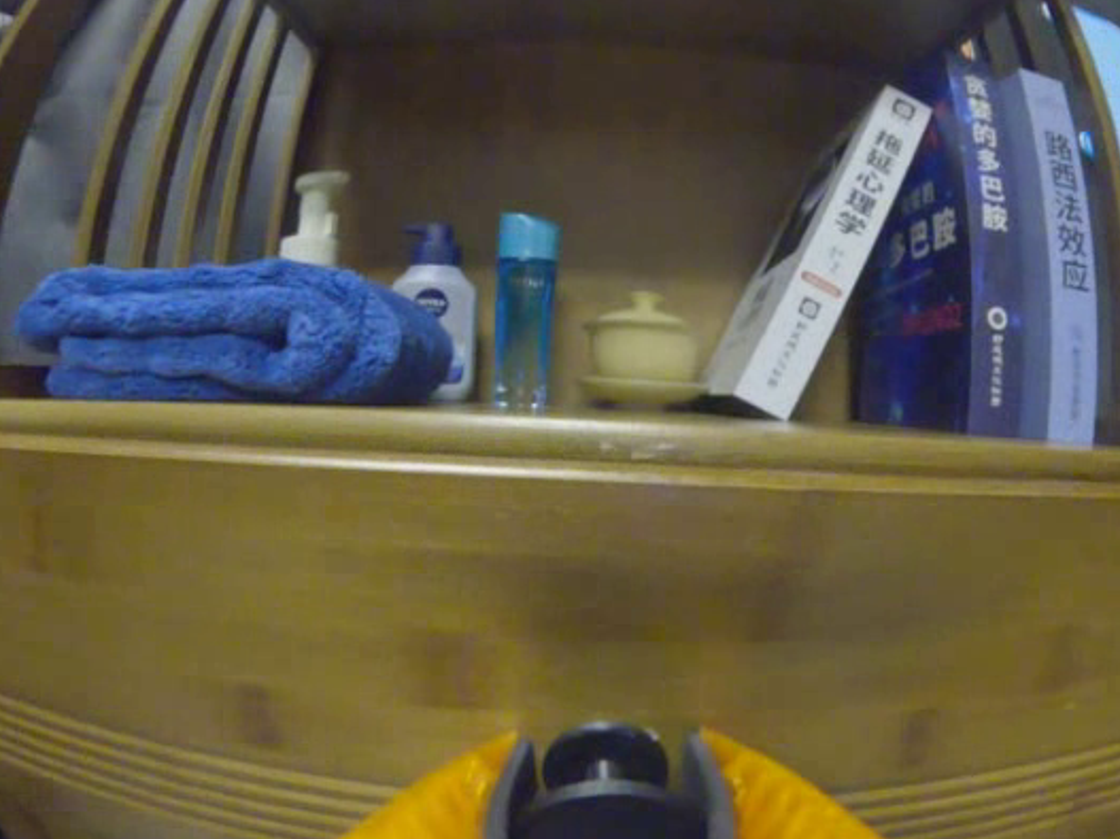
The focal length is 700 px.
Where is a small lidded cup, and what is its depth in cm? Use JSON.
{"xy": [642, 343], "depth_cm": 42.2}
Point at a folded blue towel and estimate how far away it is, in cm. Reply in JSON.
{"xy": [226, 334], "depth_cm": 22.6}
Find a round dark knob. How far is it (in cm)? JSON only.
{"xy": [608, 827], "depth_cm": 11.1}
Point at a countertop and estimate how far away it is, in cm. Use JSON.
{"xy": [598, 438], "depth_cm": 16.7}
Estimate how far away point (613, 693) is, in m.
0.17
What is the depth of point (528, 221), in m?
0.42
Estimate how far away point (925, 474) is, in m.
0.17
